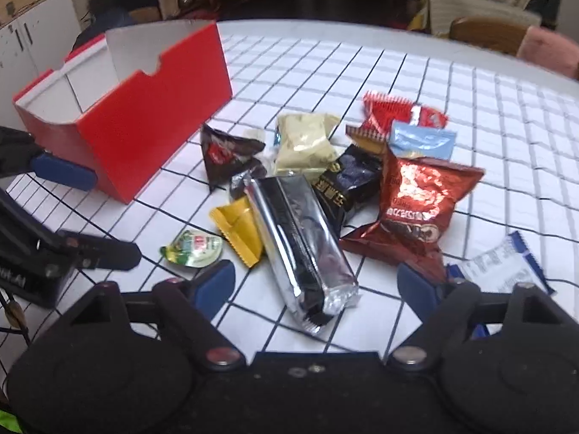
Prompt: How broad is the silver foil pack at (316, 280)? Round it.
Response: The silver foil pack at (316, 280): about 5 centimeters.

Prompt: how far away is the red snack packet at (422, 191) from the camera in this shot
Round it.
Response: Looks like 21 centimeters.

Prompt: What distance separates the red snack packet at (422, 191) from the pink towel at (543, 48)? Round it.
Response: I get 66 centimeters.

